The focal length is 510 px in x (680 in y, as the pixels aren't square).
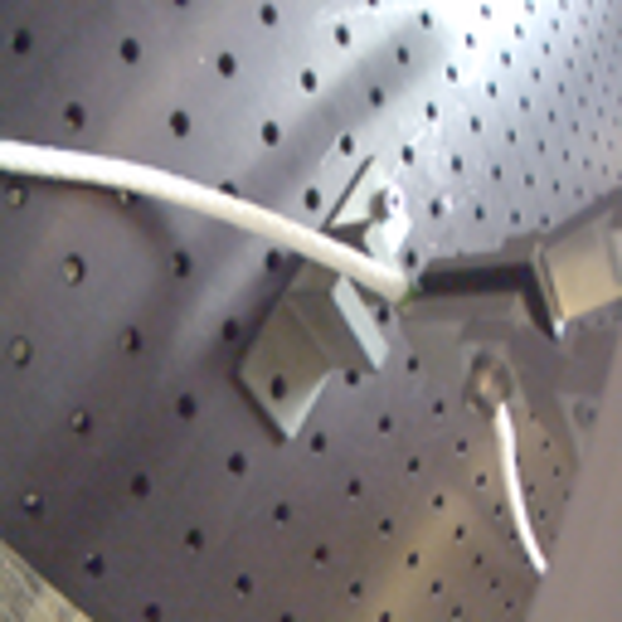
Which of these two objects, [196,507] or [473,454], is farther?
[473,454]

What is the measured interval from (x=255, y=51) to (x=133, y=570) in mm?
143

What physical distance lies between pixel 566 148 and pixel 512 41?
0.08m

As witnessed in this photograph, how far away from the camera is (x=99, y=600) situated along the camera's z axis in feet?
0.48

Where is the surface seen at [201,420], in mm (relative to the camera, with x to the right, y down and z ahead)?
(-38, 27, 168)

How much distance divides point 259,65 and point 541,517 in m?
0.28

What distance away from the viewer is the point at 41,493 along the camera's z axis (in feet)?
0.45

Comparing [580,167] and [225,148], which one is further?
[580,167]

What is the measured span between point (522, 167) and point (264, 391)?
0.628ft

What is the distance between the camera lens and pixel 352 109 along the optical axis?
20.3 cm

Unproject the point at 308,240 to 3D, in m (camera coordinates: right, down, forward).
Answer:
(-0.002, -0.017, 0.154)

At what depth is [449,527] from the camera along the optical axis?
0.805ft

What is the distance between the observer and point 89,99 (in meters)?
0.14

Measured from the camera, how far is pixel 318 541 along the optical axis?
19.8cm

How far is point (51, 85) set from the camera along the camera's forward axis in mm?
135

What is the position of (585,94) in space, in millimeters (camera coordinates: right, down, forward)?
(203, -124, 335)

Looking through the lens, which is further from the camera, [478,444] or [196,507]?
[478,444]

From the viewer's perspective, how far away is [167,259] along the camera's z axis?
6.28 inches

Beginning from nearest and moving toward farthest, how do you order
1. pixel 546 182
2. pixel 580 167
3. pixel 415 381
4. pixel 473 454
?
pixel 415 381
pixel 473 454
pixel 546 182
pixel 580 167

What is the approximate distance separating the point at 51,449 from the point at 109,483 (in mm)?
21

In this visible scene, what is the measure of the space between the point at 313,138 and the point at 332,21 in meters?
0.04

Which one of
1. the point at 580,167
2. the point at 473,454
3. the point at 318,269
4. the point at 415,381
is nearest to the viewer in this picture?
the point at 318,269

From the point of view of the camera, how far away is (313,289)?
0.565ft
